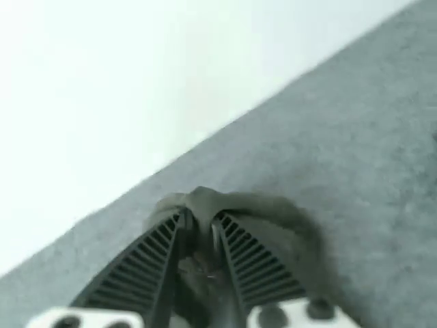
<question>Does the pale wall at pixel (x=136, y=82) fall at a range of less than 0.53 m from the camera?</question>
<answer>yes</answer>
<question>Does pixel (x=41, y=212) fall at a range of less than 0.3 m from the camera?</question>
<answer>no</answer>
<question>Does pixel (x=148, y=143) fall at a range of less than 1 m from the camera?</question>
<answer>yes</answer>
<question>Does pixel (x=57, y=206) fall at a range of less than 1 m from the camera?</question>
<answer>yes</answer>
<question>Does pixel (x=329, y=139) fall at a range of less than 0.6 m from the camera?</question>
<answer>yes</answer>
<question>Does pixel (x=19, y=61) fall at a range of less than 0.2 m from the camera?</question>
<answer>no</answer>
